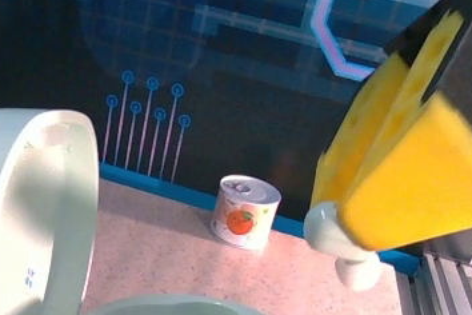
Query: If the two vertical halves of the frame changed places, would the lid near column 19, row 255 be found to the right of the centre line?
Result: yes
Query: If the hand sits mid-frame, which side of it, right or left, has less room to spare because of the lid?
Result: left
